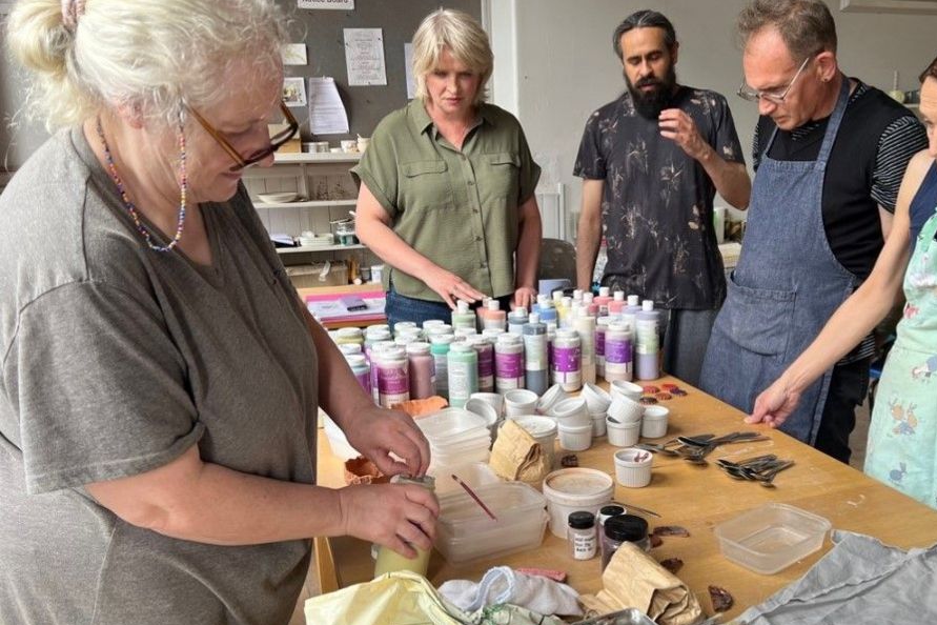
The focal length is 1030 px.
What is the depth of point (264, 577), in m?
1.292
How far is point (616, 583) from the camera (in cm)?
129.5
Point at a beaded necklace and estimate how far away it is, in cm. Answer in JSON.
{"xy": [131, 204], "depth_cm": 114.2}
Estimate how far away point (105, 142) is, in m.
1.140
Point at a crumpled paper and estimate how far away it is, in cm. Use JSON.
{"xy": [644, 590], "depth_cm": 125.6}
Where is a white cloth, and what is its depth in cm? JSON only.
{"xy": [512, 592], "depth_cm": 127.0}
